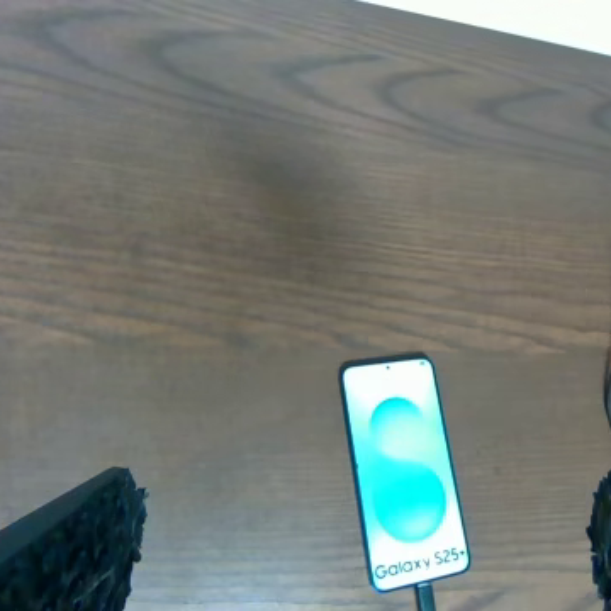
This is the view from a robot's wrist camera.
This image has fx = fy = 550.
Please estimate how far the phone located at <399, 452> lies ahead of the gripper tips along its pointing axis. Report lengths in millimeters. 244 millimeters in the pointing direction.
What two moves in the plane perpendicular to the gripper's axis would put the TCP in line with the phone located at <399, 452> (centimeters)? Go 2.0 centimeters to the right and 20.1 centimeters down.
